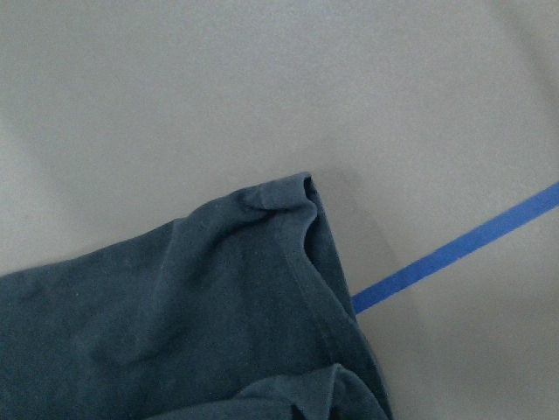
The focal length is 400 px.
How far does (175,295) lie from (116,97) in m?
0.105

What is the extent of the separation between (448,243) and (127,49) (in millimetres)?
183

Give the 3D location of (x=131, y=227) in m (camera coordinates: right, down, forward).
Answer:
(-0.080, 0.010, 0.217)

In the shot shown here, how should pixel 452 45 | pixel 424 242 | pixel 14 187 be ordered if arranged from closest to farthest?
pixel 452 45 < pixel 424 242 < pixel 14 187

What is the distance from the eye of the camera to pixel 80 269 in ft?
0.726

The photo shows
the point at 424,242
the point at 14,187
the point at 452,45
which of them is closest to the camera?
the point at 452,45

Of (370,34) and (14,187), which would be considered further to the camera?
(14,187)

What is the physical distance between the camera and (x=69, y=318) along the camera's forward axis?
0.739 ft

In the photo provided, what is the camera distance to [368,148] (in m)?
0.192

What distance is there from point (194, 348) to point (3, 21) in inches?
7.71

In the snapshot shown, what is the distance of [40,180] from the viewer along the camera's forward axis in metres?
0.220

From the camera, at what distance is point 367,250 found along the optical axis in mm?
203

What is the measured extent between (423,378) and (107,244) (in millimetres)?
184

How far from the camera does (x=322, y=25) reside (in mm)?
184

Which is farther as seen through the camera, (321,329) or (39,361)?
(39,361)

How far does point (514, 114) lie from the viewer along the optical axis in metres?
0.180

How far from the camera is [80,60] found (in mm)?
202

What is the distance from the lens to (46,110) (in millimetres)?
211

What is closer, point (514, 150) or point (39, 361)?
point (514, 150)

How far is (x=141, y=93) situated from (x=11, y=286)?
13.6 cm

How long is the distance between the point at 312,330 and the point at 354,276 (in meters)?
0.035

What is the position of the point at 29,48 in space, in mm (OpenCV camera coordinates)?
(-129, -82, 206)

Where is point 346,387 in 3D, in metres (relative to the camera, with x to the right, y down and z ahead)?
(0.031, 0.085, 0.193)
